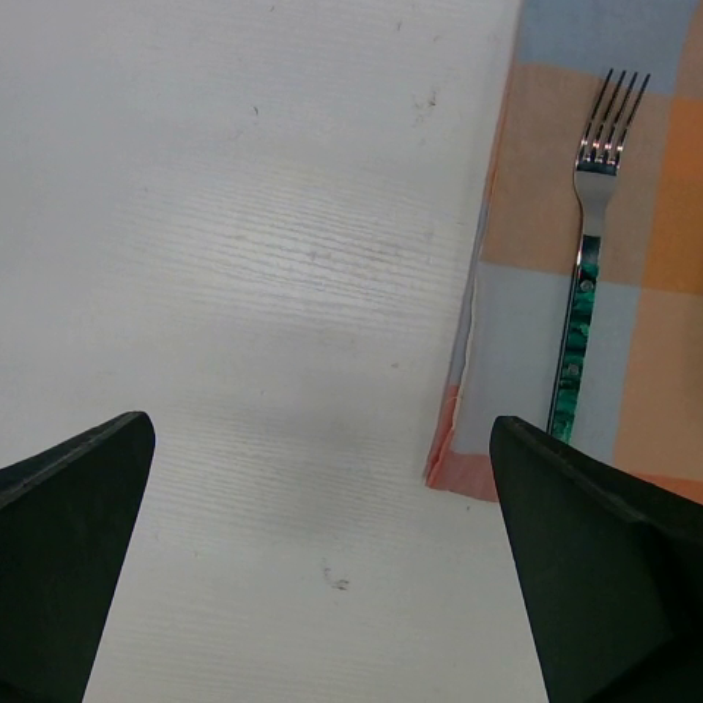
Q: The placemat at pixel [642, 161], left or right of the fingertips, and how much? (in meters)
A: My estimate is 0.168 m right.
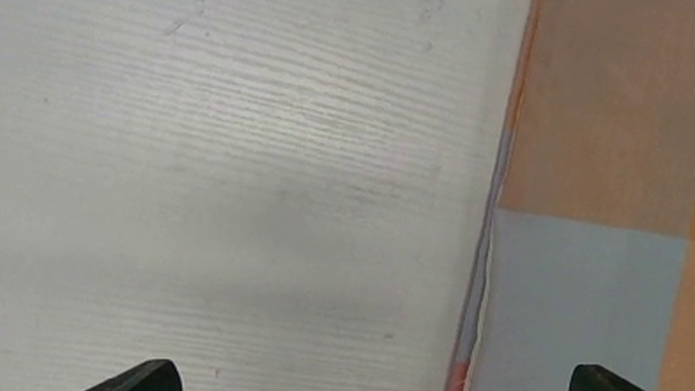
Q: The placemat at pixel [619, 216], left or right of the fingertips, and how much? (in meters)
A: My estimate is 0.102 m right.
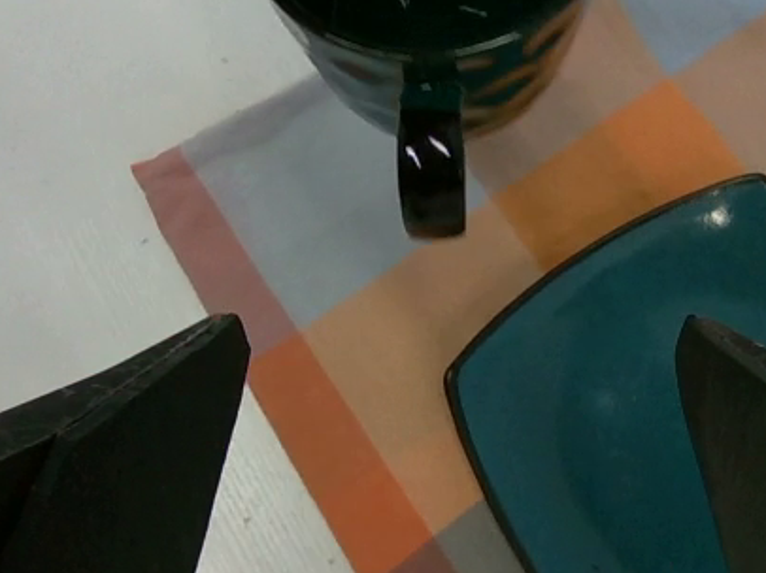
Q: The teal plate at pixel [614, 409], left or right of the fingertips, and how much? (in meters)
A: My estimate is 0.066 m right.
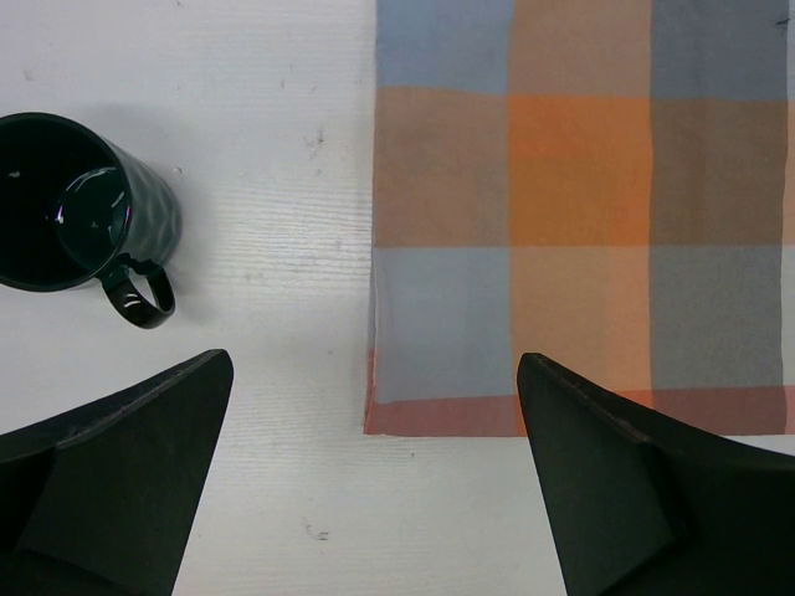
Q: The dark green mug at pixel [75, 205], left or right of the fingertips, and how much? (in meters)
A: My estimate is 0.201 m left.
